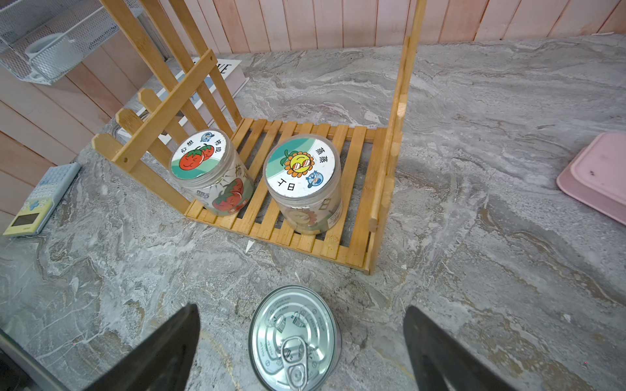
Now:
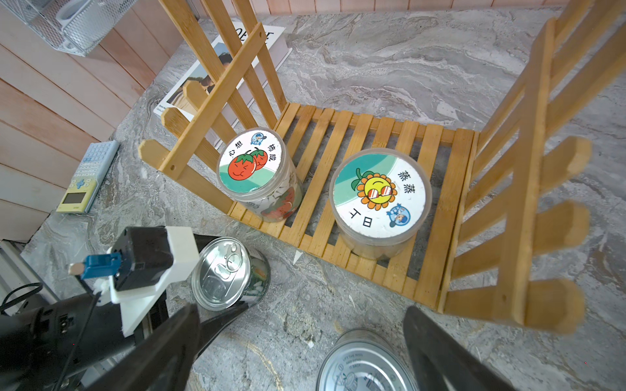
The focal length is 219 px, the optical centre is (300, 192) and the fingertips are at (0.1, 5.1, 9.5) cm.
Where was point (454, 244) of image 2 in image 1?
[372, 210]
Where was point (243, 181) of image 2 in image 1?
[191, 170]
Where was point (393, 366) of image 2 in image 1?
[314, 302]
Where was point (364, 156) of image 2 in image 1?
[291, 141]
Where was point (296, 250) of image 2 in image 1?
[248, 239]
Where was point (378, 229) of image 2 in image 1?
[299, 191]
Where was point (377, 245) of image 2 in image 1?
[301, 206]
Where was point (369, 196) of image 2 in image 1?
[293, 168]
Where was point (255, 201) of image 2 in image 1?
[204, 189]
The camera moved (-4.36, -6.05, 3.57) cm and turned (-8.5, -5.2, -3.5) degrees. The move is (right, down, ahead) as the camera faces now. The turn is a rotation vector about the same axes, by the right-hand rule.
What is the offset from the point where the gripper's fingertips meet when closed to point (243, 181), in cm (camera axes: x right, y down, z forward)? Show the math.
In image 1: (191, 170)
Lens distortion: small
Without the rotation = (191, 170) rotated by (8.5, 5.2, 3.5) degrees = (215, 132)
Parallax in y = 132 - 181 = -49 px
Pixels from centre = 132 - 192 = -60 px
Depth = (focal length × move down - pixels from centre × move ahead) / parallax = (219 × (-6.05) - (-60) × 3.57) / (-49) = (-1324.95 - (-214.2)) / (-49) = -1110.75 / (-49) = 22.7 cm
Right of the camera = (x - centre x) × depth / focal length = (243 - 300) × 22.7 / 219 = -5.9 cm
Down from the camera = (y - centre y) × depth / focal length = (181 - 192) × 22.7 / 219 = -1.1 cm
Offset = (right, down, depth) - fingertips = (-5.9, -1.1, 22.7) - (0.1, 5.1, 9.5) = (-6.0, -6.2, 13.2) cm
Between the fingers? no
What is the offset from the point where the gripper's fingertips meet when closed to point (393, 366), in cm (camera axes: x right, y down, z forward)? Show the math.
In image 1: (314, 302)
Lens distortion: small
Without the rotation = (314, 302) rotated by (8.5, 5.2, 3.5) degrees = (327, 266)
Parallax in y = 266 - 366 = -100 px
Pixels from centre = 266 - 192 = 74 px
Depth = (focal length × move down - pixels from centre × move ahead) / parallax = (219 × (-6.05) - 74 × 3.57) / (-100) = (-1324.95 - 264.18) / (-100) = -1589.13 / (-100) = 15.9 cm
Right of the camera ≈ 6.8 cm
Down from the camera ≈ 11.8 cm
Offset = (right, down, depth) - fingertips = (6.8, 11.8, 15.9) - (0.1, 5.1, 9.5) = (6.7, 6.7, 6.4) cm
Between the fingers? no
